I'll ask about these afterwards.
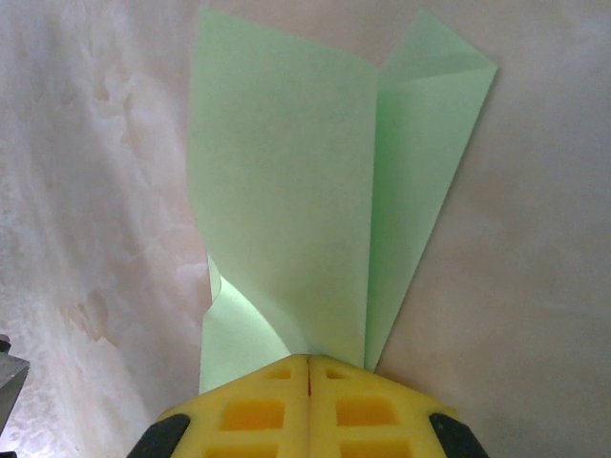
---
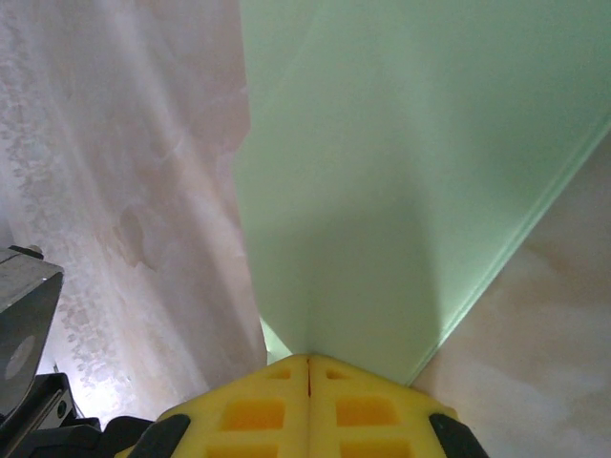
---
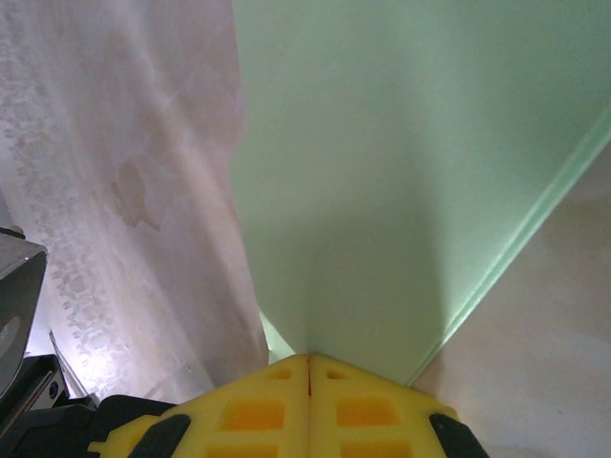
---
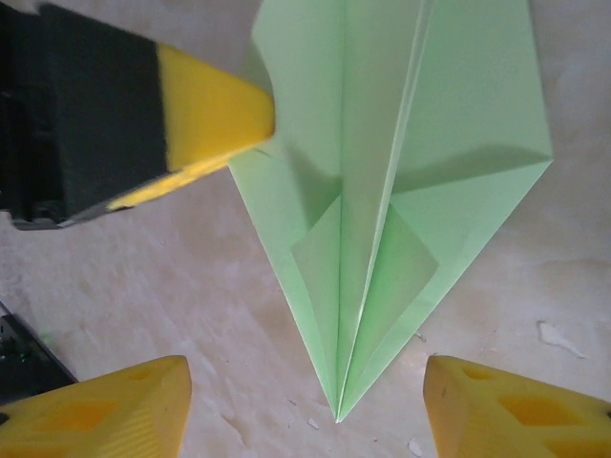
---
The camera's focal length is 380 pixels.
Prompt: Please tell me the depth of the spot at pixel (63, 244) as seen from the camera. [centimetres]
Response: 35.5

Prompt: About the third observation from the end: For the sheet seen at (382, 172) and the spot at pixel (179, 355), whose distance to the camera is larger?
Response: spot at pixel (179, 355)

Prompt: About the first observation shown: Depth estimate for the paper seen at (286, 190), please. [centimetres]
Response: 8.6

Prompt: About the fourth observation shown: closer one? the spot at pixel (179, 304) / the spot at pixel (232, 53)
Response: spot at pixel (232, 53)

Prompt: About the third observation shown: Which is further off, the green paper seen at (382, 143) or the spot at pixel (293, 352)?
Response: spot at pixel (293, 352)

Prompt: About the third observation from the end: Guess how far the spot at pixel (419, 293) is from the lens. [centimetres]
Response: 6.6

